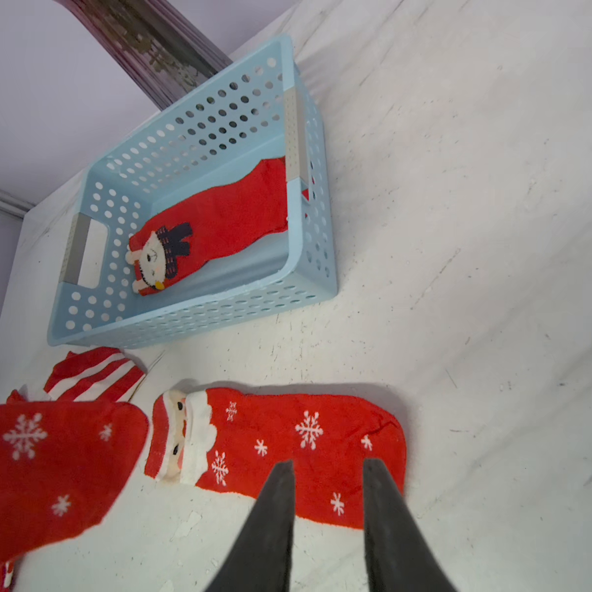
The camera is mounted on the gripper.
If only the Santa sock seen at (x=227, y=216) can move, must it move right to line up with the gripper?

yes

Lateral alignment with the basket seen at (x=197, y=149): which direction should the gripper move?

left

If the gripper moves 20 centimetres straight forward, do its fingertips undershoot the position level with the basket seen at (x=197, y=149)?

yes

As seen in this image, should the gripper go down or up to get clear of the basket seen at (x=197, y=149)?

down

